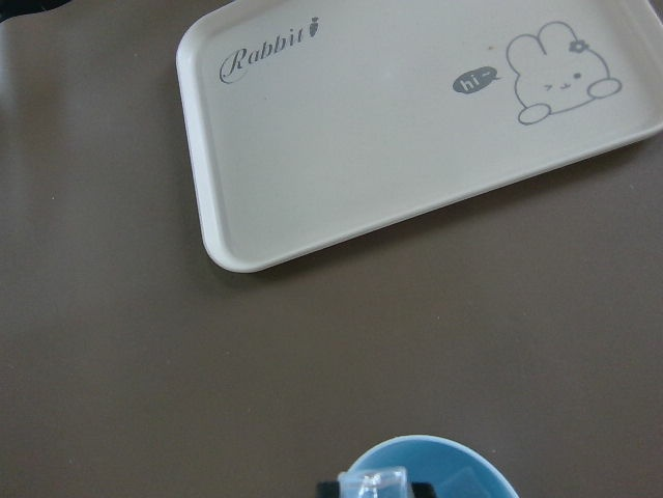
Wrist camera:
which is nearer, the surface at column 511, row 23 or the surface at column 274, row 76
Answer in JSON. Answer: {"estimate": "surface at column 511, row 23"}
What is the depth value of the surface at column 200, row 288 in mm? Answer in JSON. Answer: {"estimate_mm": 333}
How much is the distance from the surface at column 274, row 76 to the surface at column 16, row 284 in mm? Answer in JSON. Answer: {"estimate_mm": 266}
So how far away from us is the surface at column 16, row 284 in this picture in mm? Answer in JSON. Answer: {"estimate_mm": 386}
How far into the scene is the surface at column 257, row 344, counting from the camera in mm? Answer in JSON. Answer: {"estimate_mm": 308}
Depth of the surface at column 17, row 390 from the viewer in mm? Answer in JSON. Answer: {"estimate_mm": 357}
